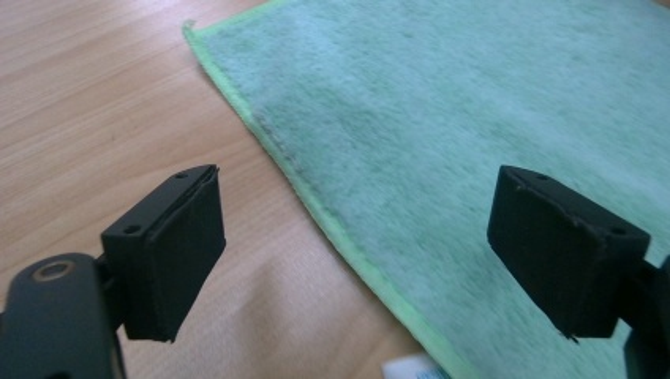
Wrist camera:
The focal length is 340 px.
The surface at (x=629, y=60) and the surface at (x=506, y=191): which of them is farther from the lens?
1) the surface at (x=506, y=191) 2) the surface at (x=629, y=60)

2

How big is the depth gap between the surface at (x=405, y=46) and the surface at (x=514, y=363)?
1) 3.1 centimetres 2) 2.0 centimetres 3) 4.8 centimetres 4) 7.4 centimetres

4

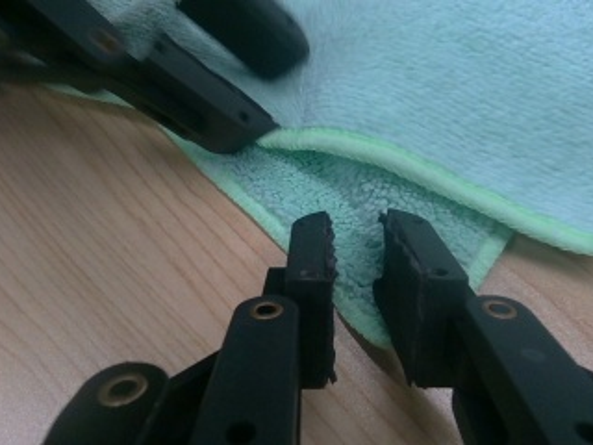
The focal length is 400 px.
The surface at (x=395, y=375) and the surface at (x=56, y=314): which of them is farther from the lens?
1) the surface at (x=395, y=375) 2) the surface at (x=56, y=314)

2

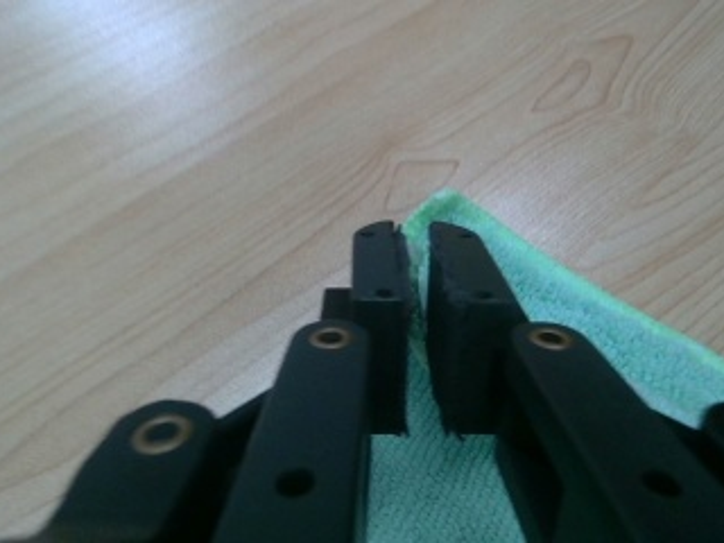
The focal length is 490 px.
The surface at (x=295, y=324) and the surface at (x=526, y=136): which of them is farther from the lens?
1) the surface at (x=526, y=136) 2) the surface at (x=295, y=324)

1

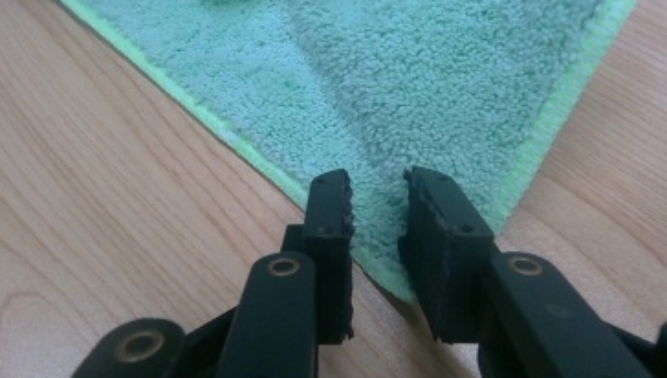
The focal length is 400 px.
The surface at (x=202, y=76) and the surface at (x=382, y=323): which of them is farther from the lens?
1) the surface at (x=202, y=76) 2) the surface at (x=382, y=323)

1

